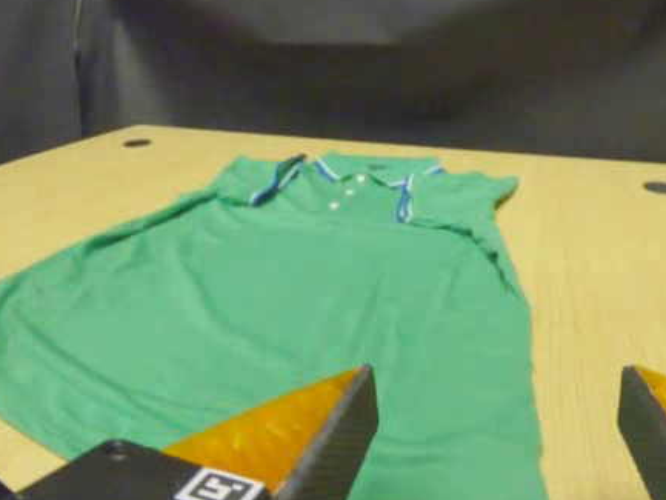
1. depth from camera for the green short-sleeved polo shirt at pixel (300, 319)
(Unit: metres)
around 0.338 metres
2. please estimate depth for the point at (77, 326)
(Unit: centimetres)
around 32.5 centimetres
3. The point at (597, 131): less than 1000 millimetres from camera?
yep
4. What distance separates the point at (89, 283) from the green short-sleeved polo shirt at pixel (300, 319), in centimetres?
around 18.7 centimetres
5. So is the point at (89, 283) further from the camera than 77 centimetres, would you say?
nope
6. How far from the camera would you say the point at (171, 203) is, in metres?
around 0.541 metres
